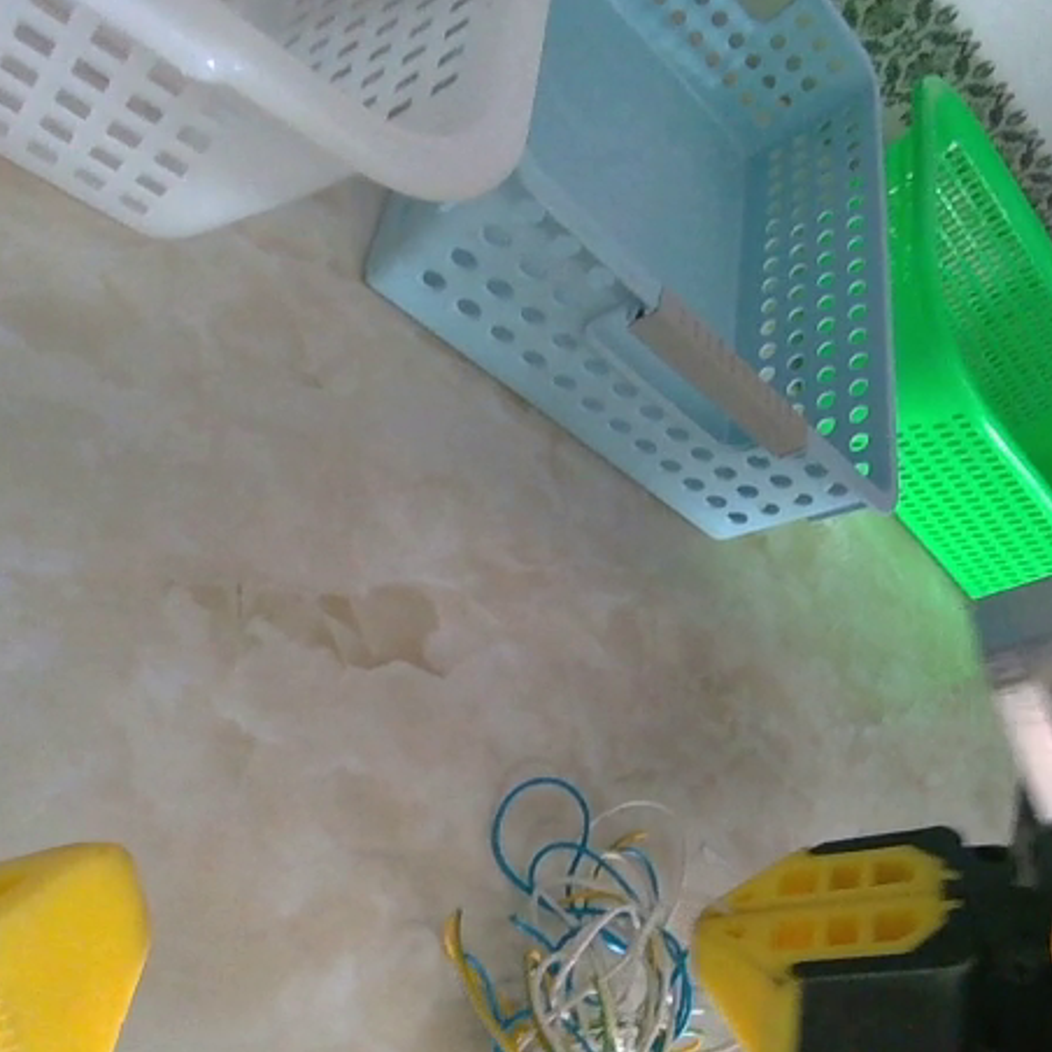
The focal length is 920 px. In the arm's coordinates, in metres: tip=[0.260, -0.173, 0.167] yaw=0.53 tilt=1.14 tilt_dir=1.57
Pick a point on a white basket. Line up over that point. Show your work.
White basket: at (185, 112)
Where the gripper would land: (49, 937)
Offset right in the picture ≈ -0.037 m (as if seen from straight overhead; perspective puts the point's pixel right of the landing spot)
Offset up in the picture ≈ 0.149 m
Picture right, in the arm's axes = (cos(yaw), sin(yaw)) = (cos(0.53), sin(0.53)) = (0.863, 0.506)
Picture up, in the arm's axes = (-sin(yaw), cos(yaw)) = (-0.506, 0.863)
Move = offset right * picture right + offset up * picture up = -0.037 * (0.863, 0.506) + 0.149 * (-0.506, 0.863) = (-0.107, 0.110) m
Target = tip + move = (0.260, -0.173) + (-0.107, 0.110) = (0.153, -0.063) m
Distance to move = sqrt((-0.107)^2 + 0.110^2) = 0.153 m
Already lined up (within 0.02 m)? 0.153 >= 0.02, so no
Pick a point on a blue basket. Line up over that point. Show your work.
Blue basket: at (697, 192)
Where the gripper would land: (49, 937)
Offset right in the picture ≈ 0.219 m
Offset up in the picture ≈ 0.369 m
Picture right, in the arm's axes = (cos(yaw), sin(yaw)) = (cos(0.53), sin(0.53)) = (0.863, 0.506)
Picture up, in the arm's axes = (-sin(yaw), cos(yaw)) = (-0.506, 0.863)
Move = offset right * picture right + offset up * picture up = 0.219 * (0.863, 0.506) + 0.369 * (-0.506, 0.863) = (0.002, 0.429) m
Target = tip + move = (0.260, -0.173) + (0.002, 0.429) = (0.262, 0.256) m
Distance to move = sqrt(0.002^2 + 0.429^2) = 0.429 m
Already lined up (within 0.02 m)? 0.429 >= 0.02, so no
